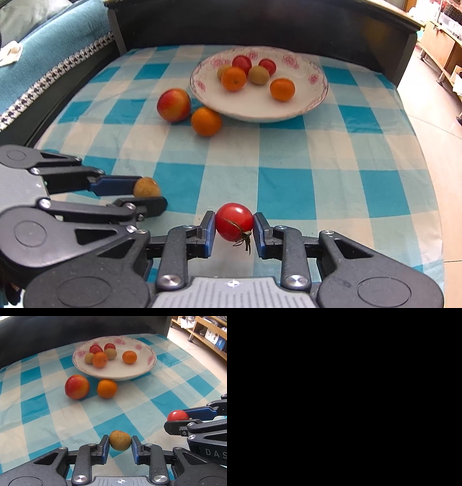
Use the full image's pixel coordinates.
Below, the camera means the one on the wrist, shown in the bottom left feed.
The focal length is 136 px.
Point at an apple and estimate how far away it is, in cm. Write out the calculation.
Position in the image: (77, 389)
Edge pixels: (70, 398), (83, 376)
Size in the image = √((83 - 70)² + (398 - 376)²) = 26 px
Real size ≈ 4.1 cm
Distance = focal length · real size / size in the image = 136 · 4.1 / 26 = 21.4 cm
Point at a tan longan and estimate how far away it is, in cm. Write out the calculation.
Position in the image: (120, 440)
Edge pixels: (120, 430), (120, 451)
Size in the image = 451 - 430 = 21 px
Real size ≈ 2.3 cm
Distance = focal length · real size / size in the image = 136 · 2.3 / 21 = 14.9 cm
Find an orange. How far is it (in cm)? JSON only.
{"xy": [107, 388], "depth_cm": 21.8}
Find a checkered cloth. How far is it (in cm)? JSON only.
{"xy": [31, 415], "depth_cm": 19.5}
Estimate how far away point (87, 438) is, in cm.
18.6
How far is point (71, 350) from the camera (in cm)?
33.3
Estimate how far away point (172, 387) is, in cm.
26.5
